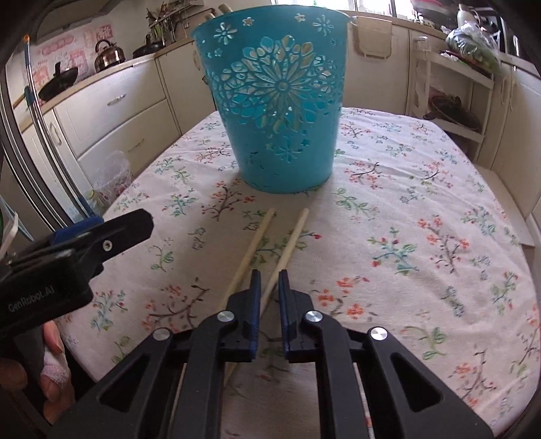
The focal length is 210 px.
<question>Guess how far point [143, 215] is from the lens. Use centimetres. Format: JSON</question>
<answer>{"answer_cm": 10.3}</answer>
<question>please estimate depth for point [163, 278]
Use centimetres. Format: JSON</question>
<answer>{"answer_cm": 13.8}</answer>
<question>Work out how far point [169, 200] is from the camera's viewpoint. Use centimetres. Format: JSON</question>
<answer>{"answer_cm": 20.7}</answer>
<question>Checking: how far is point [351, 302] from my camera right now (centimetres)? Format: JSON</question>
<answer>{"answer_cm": 11.2}</answer>
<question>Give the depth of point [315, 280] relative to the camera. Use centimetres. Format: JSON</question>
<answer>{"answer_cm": 12.6}</answer>
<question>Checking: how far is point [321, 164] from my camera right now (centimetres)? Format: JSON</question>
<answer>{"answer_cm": 17.7}</answer>
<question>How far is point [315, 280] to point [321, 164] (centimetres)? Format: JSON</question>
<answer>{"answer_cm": 10.4}</answer>
